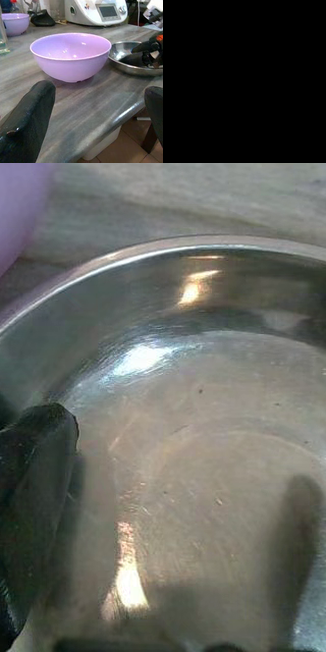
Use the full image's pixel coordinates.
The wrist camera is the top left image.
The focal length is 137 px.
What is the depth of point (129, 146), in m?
0.902
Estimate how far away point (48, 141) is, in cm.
15.7
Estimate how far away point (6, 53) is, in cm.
36.5
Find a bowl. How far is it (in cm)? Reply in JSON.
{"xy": [70, 54], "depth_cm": 30.5}
